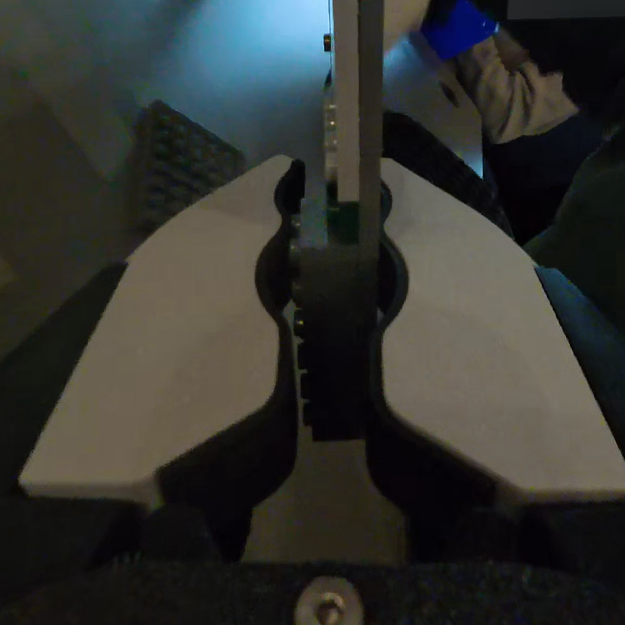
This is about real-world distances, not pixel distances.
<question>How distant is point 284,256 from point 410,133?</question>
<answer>~32.3 centimetres.</answer>
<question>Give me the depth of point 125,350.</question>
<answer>~8.1 centimetres.</answer>
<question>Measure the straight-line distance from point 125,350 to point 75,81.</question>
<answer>~16.2 centimetres.</answer>
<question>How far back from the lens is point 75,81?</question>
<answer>~20.4 centimetres.</answer>
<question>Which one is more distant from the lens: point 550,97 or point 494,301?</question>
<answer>Point 550,97.</answer>
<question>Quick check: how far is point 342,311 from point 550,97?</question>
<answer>~97.0 centimetres.</answer>
